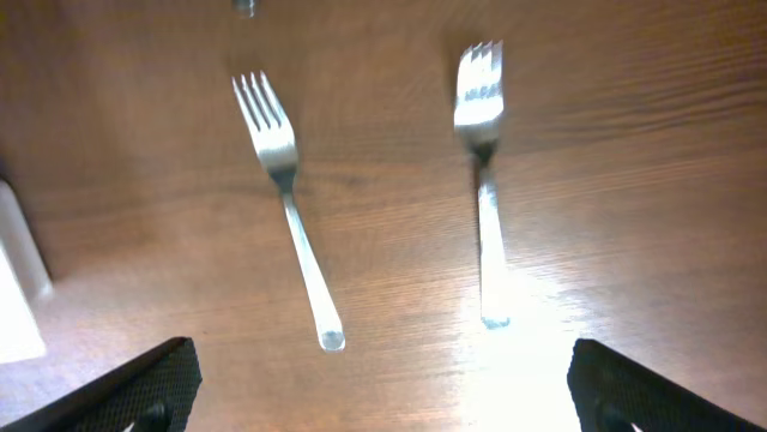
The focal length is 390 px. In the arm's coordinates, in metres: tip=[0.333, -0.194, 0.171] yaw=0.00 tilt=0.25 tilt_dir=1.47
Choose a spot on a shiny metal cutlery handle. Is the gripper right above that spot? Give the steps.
Shiny metal cutlery handle: pixel (324, 307)
Spot straight below the gripper: (375, 220)
Offset right in the image ≈ -0.036 m
Offset up in the image ≈ -0.065 m
Image right, in the arm's axes = (cos(yaw), sin(yaw)) = (cos(0.00), sin(0.00)) = (1.000, 0.000)
Image up, in the arm's axes = (-sin(yaw), cos(yaw)) = (0.000, 1.000)
Move = offset right · image right + offset up · image up = -0.036 · (1.000, 0.000) + (-0.065) · (0.000, 1.000) = (-0.036, -0.065) m
Target = tip + move = (0.333, -0.194) + (-0.036, -0.065) = (0.297, -0.259) m
Length of the move = √((-0.036)² + (-0.065)²) = 0.074 m
Lined up (within 0.02 m)? 0.074 ≥ 0.02, so no
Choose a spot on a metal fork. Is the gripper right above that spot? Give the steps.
Metal fork: pixel (272, 137)
Spot straight below the gripper: (375, 220)
Offset right in the image ≈ -0.066 m
Offset up in the image ≈ 0.055 m
Image right, in the arm's axes = (cos(yaw), sin(yaw)) = (cos(0.00), sin(0.00)) = (1.000, 0.000)
Image up, in the arm's axes = (-sin(yaw), cos(yaw)) = (0.000, 1.000)
Move = offset right · image right + offset up · image up = -0.066 · (1.000, 0.000) + 0.055 · (0.000, 1.000) = (-0.066, 0.055) m
Target = tip + move = (0.333, -0.194) + (-0.066, 0.055) = (0.267, -0.139) m
Length of the move = √((-0.066)² + 0.055²) = 0.086 m
Lined up (within 0.02 m)? 0.086 ≥ 0.02, so no
